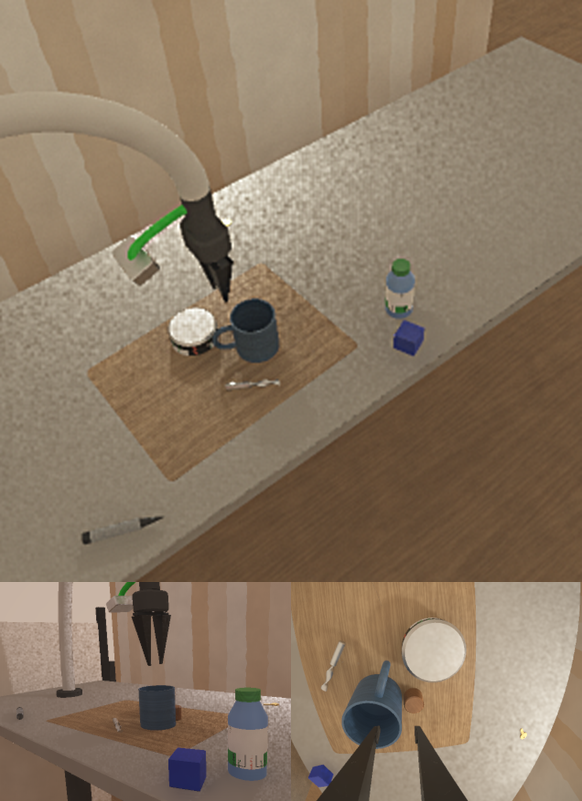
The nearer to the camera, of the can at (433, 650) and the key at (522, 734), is the can.
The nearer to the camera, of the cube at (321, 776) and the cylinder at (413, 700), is the cylinder.
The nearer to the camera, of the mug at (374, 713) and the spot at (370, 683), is the spot at (370, 683).
